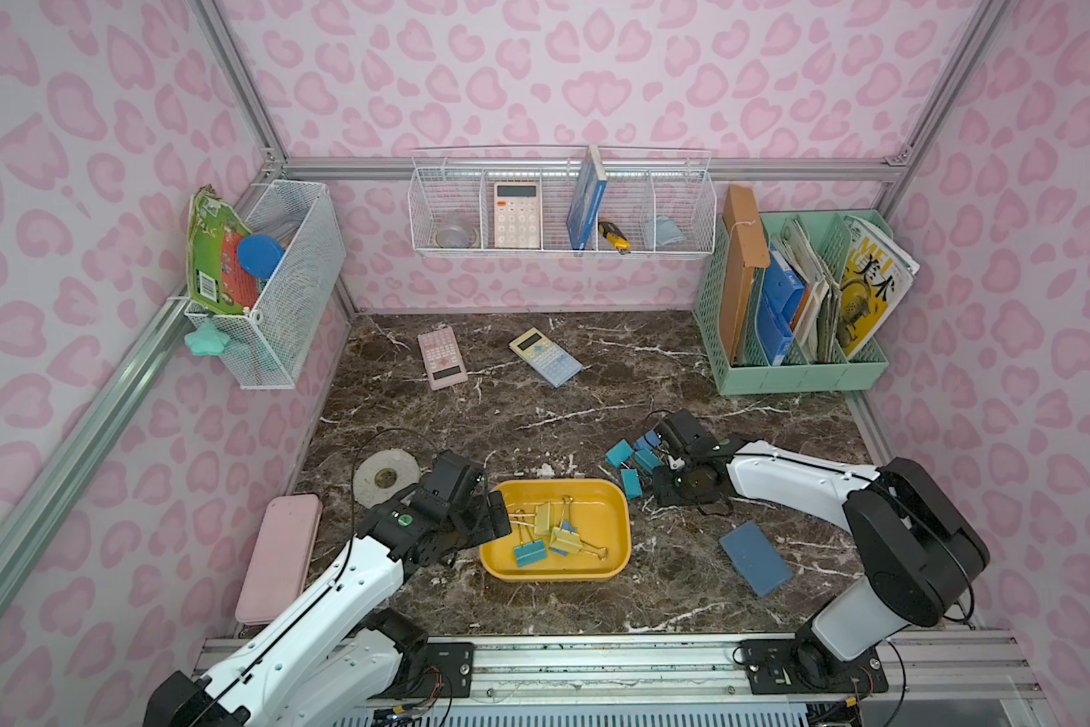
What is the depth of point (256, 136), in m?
0.89
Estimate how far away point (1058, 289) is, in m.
0.71
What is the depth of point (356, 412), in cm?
105.5
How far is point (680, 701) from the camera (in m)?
0.73
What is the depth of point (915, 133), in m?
0.92
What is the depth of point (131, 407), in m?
0.61
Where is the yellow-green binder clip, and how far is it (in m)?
(542, 519), 0.884 m
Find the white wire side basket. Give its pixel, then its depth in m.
(268, 346), 0.744 m
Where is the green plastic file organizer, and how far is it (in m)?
(786, 303), 0.977 m
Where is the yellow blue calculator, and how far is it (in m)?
(533, 345), 1.147 m
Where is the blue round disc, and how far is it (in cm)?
(258, 254), 77.3 cm
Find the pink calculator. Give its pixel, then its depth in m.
(441, 355), 1.131 m
